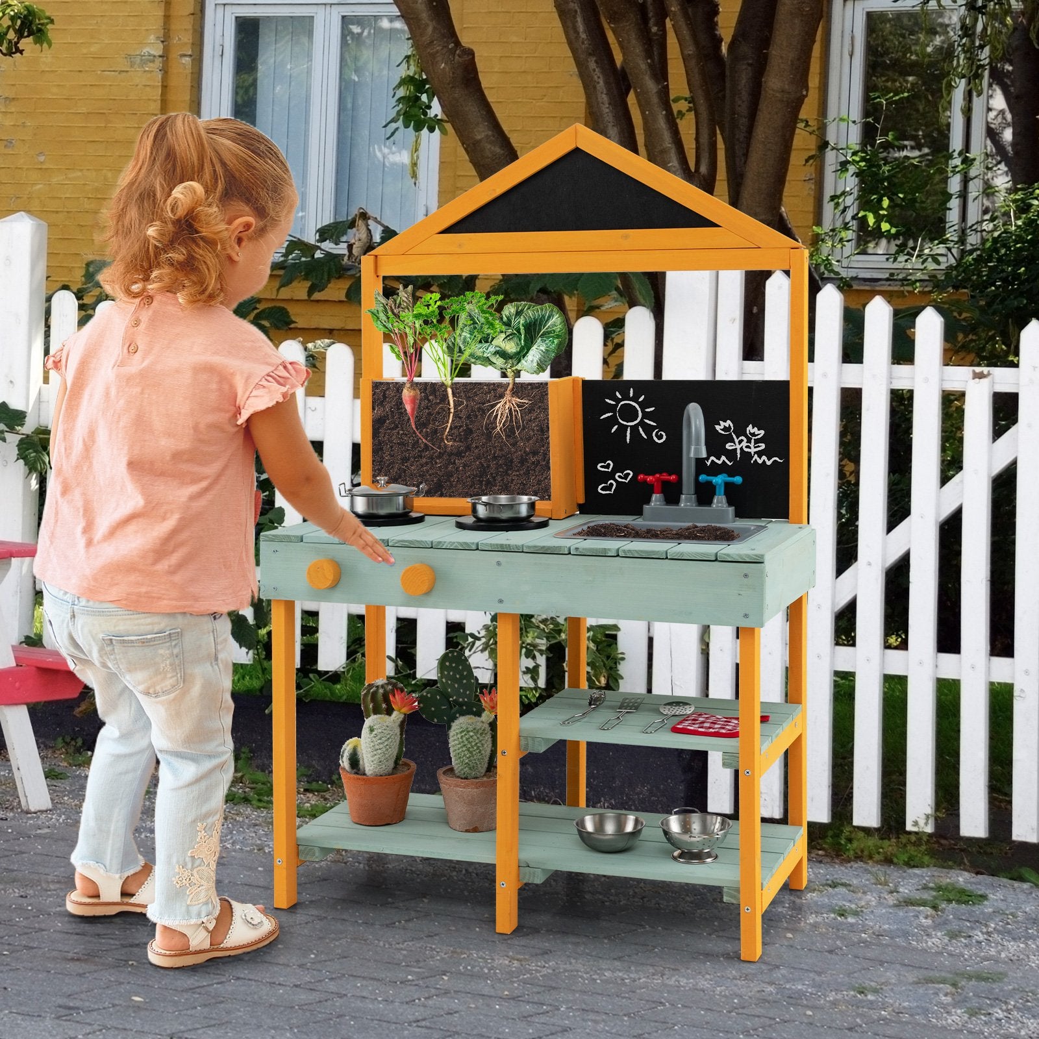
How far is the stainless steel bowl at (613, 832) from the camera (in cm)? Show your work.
Endpoints: (575, 825), (644, 825)
Physical span ≈ 17.6 cm
Span in the image = 644 − 575 = 69 px
Focal length ≈ 1460 px
Distance from the camera = focal length × physical span ÷ span in the image = 1460 × 17.6 ÷ 69 = 372.4 cm
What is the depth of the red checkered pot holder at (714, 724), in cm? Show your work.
Endpoints: (684, 717), (768, 721)
Physical span ≈ 20.8 cm
Span in the image = √((768 − 684)² + (721 − 717)²) = 84 px
Distance from the camera = focal length × physical span ÷ span in the image = 1460 × 20.8 ÷ 84 = 361.5 cm
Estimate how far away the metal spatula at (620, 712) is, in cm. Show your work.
Endpoints: (603, 730), (638, 696)
Physical span ≈ 12.9 cm
Span in the image = √((638 − 603)² + (730 − 696)²) = 49 px
Distance from the camera = focal length × physical span ÷ span in the image = 1460 × 12.9 ÷ 49 = 384.4 cm
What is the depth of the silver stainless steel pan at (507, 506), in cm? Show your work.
Endpoints: (468, 501), (537, 501)
Physical span ≈ 17.1 cm
Span in the image = 537 − 468 = 69 px
Distance from the camera = focal length × physical span ÷ span in the image = 1460 × 17.1 ÷ 69 = 361.8 cm
